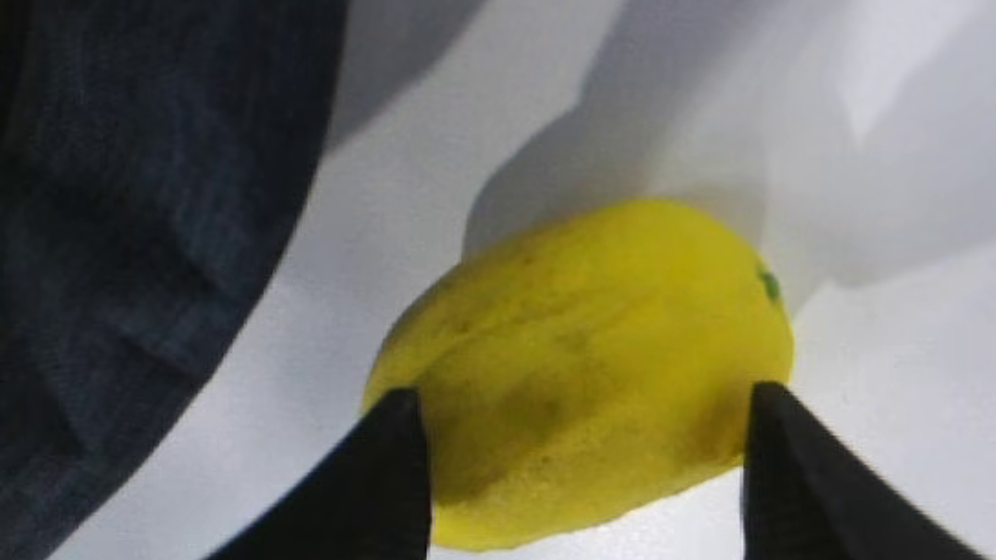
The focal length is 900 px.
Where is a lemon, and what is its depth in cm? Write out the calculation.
Position in the image: (583, 359)
Endpoints: (525, 235), (637, 506)
Apparent size = √((637 − 525)² + (506 − 235)²) = 293 px
Physical size ≈ 4.3 cm
Distance from the camera = focal length × physical size ÷ apparent size = 900 × 4.3 ÷ 293 = 13.2 cm
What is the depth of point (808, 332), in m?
0.155
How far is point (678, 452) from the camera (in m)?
0.125
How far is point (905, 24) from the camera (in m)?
0.135
